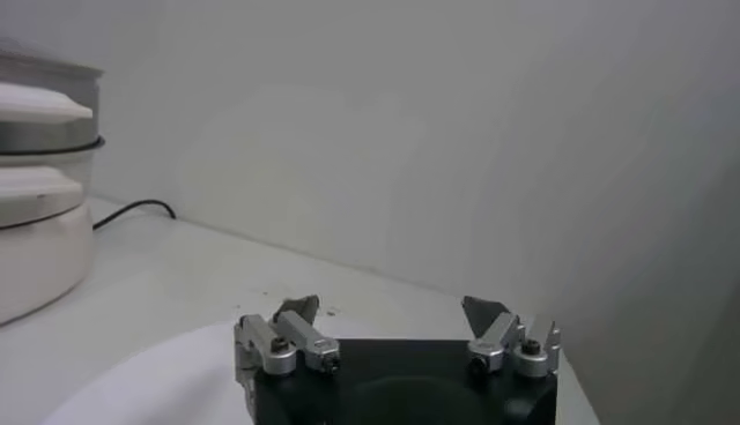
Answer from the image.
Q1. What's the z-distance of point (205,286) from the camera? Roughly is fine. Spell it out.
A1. eighteen inches

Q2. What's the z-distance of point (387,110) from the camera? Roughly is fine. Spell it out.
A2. twenty-one inches

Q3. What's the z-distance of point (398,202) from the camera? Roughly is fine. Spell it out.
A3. twenty-two inches

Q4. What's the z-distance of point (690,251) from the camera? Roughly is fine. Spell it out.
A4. nineteen inches

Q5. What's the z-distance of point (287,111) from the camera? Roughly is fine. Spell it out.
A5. twenty-two inches

